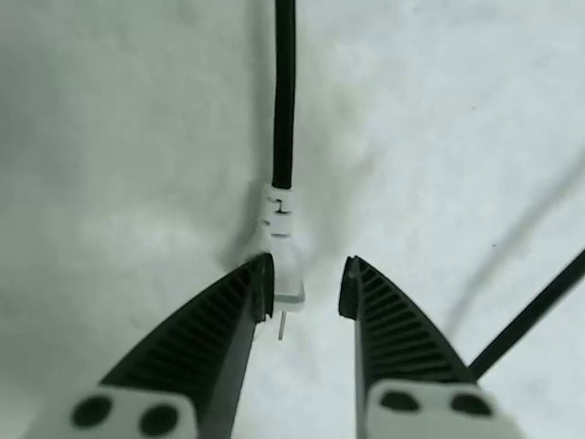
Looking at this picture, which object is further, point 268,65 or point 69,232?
point 69,232

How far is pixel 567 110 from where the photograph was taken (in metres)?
0.11

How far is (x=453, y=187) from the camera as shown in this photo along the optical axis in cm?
11.7

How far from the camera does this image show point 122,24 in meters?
0.10

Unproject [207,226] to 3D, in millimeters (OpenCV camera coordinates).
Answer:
(-28, 2, 125)

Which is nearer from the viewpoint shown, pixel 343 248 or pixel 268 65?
pixel 268 65

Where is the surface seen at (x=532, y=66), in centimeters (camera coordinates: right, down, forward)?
(5.8, -3.8, 10.3)

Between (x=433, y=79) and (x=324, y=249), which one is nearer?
(x=433, y=79)

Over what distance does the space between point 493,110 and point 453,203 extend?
0.03m

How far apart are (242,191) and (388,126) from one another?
4.4cm

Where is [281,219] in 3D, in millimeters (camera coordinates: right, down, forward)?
(-6, 0, 121)

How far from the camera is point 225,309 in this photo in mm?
105

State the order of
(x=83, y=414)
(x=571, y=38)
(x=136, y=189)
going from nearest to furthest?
(x=83, y=414), (x=571, y=38), (x=136, y=189)

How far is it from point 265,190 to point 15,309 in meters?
0.10

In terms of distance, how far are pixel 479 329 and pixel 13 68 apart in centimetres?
15.8

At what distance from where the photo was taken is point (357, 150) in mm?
113

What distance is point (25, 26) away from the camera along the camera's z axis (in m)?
0.10

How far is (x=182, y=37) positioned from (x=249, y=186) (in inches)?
1.64

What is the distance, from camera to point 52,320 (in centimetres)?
14.2

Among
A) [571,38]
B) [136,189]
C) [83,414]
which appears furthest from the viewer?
[136,189]

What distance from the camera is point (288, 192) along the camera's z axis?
0.12 metres

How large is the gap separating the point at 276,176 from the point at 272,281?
3.3 cm

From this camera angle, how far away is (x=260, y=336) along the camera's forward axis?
0.14 m
